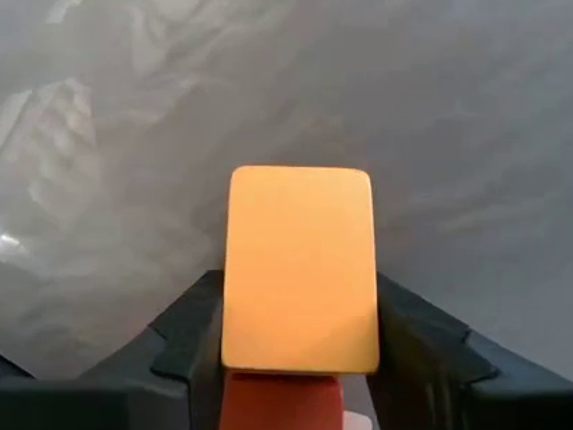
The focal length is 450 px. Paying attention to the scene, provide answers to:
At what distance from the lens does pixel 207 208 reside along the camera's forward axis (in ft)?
0.334

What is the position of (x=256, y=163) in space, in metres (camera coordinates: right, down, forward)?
(-0.007, -0.011, 0.097)

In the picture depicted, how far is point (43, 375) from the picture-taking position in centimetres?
12.2

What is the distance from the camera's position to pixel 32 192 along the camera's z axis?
10.0 cm

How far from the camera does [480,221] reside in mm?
103

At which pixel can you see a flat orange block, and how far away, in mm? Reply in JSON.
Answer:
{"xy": [299, 269], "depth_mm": 87}

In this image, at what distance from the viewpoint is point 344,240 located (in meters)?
0.089

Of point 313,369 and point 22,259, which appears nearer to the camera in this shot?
point 313,369

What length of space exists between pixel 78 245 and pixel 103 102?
3.7 centimetres

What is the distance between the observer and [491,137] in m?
0.095

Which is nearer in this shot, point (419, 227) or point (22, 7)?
point (22, 7)

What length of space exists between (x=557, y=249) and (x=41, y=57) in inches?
4.65

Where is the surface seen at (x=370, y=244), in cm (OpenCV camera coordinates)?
(1.6, 0.6, 8.9)

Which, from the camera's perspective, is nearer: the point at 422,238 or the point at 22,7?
the point at 22,7

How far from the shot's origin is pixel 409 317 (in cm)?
7.9

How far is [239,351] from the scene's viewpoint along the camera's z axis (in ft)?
0.270

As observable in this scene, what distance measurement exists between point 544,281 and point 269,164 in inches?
2.70

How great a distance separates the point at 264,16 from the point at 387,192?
0.145 ft
